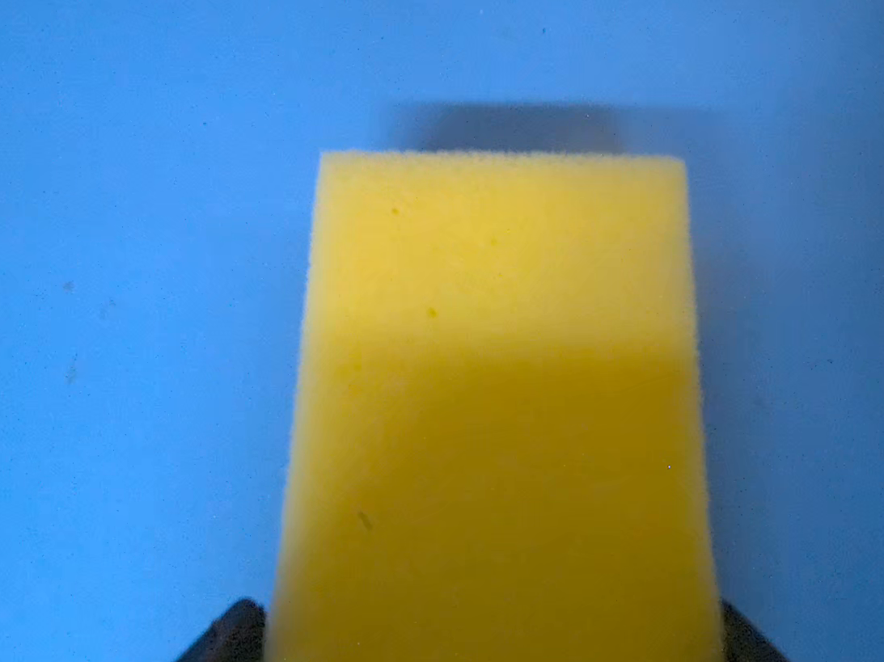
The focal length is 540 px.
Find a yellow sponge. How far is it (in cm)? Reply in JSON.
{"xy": [497, 375], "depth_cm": 9.1}
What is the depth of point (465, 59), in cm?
14.6
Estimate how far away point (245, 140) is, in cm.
14.2
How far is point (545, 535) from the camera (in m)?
0.083
